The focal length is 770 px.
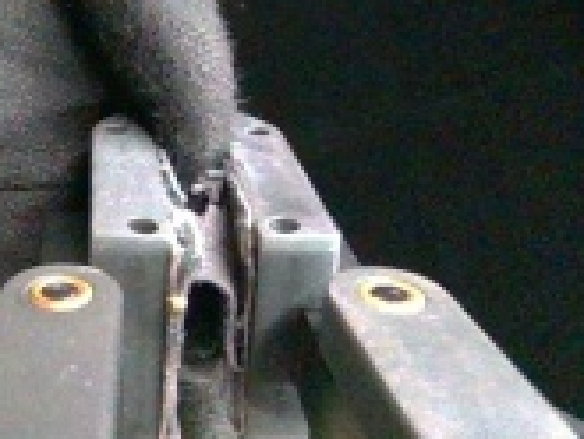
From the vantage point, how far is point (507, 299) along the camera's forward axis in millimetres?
1179

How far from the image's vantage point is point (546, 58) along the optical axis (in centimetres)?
108.1

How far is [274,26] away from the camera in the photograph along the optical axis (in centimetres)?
119.0

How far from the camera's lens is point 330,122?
1.199 meters

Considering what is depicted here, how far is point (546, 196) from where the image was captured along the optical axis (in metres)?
1.126

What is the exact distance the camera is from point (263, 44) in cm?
120.2

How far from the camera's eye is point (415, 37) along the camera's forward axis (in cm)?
112.9

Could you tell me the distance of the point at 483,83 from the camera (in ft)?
3.662

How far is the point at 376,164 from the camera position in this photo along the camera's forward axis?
119.3cm
